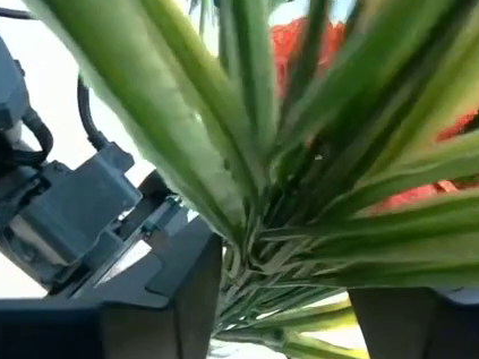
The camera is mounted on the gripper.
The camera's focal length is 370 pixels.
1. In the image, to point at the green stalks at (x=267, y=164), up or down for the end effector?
up
